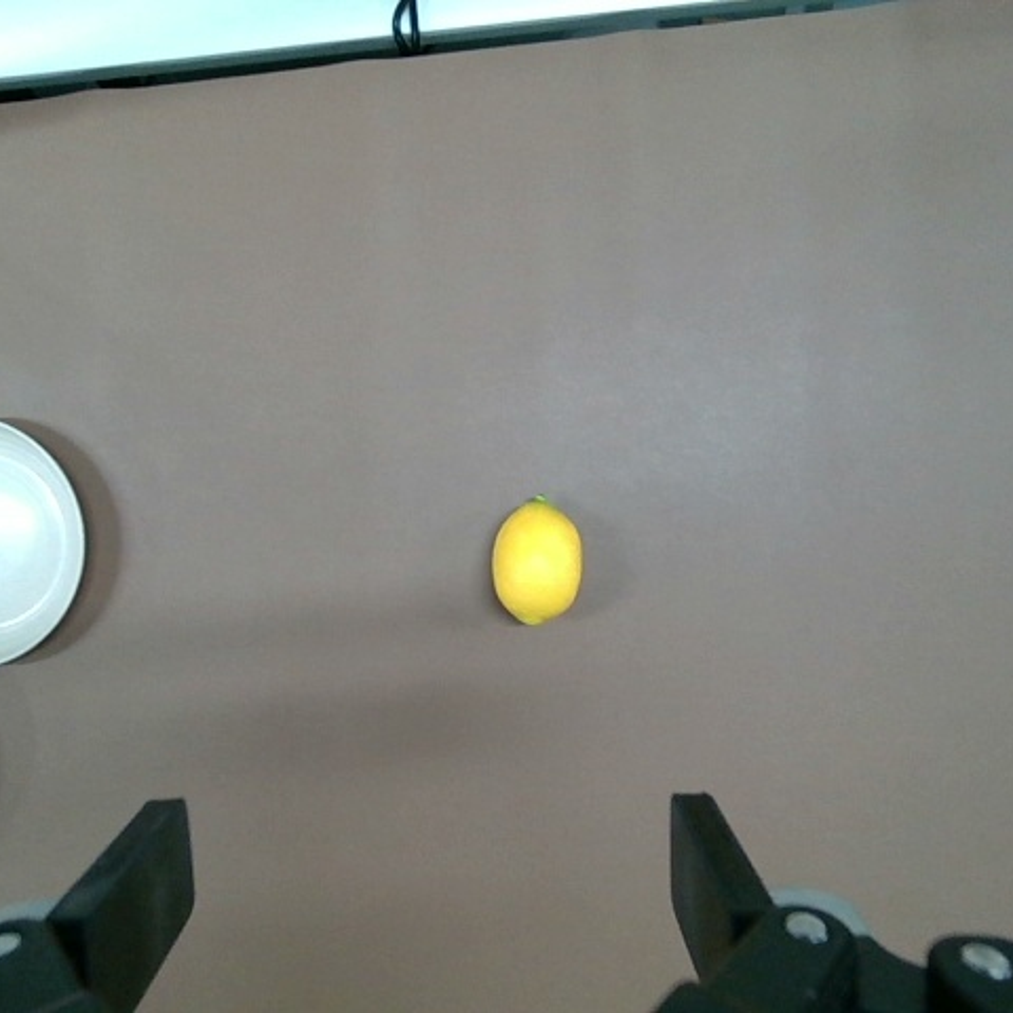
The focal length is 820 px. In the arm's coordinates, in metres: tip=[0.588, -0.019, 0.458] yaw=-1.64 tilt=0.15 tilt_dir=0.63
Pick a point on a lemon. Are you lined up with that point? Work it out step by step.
Lemon: at (539, 558)
Where the gripper would land: (522, 593)
Offset right in the image: about 0.012 m
Offset up in the image: about 0.025 m
Image right, in the arm's axes = (cos(yaw), sin(yaw)) = (cos(-1.64), sin(-1.64)) = (-0.069, -0.998)
Image up, in the arm's axes = (-sin(yaw), cos(yaw)) = (0.998, -0.069)
Move = offset right * image right + offset up * image up = 0.012 * (-0.069, -0.998) + 0.025 * (0.998, -0.069) = (0.024, -0.014) m
New position = tip + move = (0.588, -0.019) + (0.024, -0.014) = (0.612, -0.033) m
Distance to move = sqrt(0.024^2 + (-0.014)^2) = 0.028 m
Lined up (within 0.02 m)? 0.028 >= 0.02, so no
